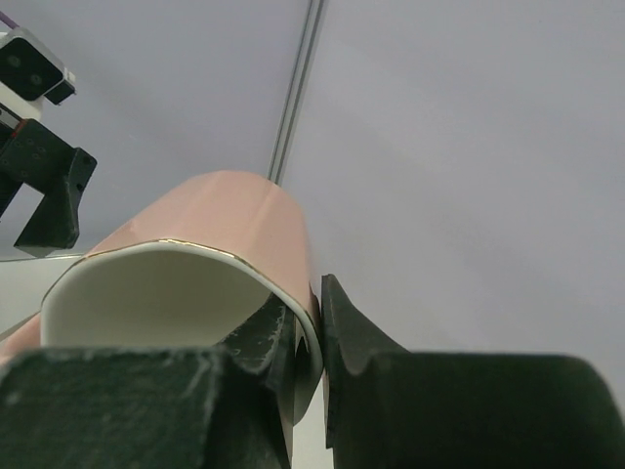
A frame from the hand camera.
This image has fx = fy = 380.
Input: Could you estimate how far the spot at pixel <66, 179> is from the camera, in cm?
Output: 32.0 cm
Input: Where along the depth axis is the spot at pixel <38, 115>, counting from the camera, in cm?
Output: 33.1 cm
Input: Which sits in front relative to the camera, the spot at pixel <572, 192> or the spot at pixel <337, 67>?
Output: the spot at pixel <572, 192>
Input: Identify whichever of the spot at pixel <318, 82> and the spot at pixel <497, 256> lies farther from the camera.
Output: the spot at pixel <318, 82>
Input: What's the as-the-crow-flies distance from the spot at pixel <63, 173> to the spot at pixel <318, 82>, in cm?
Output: 59.1 cm
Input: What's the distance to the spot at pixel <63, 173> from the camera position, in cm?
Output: 32.7 cm
